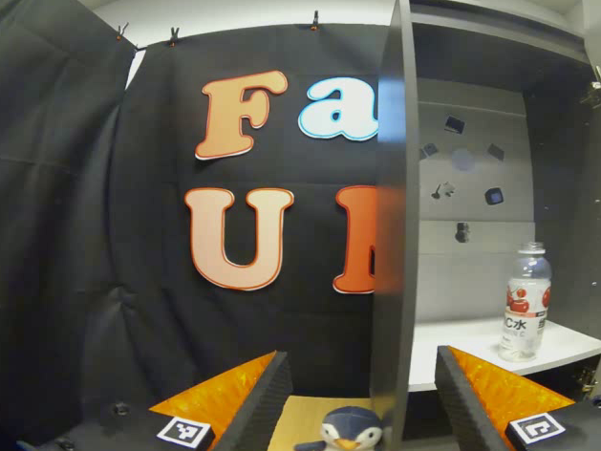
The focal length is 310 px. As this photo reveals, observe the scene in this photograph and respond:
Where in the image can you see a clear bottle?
(526, 303)

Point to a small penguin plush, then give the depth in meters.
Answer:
(346, 447), 0.356 meters

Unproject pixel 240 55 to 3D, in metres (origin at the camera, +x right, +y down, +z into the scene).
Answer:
(-0.230, -0.632, 0.865)

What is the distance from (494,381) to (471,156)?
2.041 feet

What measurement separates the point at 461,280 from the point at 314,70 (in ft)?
2.58

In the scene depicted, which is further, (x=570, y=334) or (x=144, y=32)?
(x=144, y=32)

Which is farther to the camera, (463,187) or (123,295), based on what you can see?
(123,295)

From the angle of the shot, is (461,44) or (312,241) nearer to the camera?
(461,44)

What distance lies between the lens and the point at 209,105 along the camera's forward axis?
85.7 cm

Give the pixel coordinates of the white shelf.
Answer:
(462, 340)

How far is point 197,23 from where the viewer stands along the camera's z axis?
90.8 cm

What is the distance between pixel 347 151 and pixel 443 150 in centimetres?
27.6

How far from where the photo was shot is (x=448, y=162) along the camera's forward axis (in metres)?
0.59

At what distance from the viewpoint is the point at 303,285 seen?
2.572 ft

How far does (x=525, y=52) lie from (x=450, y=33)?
153 mm

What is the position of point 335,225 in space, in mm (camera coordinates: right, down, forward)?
(90, 2, 779)

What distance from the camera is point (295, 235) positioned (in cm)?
79.4

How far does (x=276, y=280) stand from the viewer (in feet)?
2.62

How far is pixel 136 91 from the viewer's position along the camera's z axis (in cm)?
86.9

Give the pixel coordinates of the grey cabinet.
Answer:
(398, 269)

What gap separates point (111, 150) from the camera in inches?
32.94
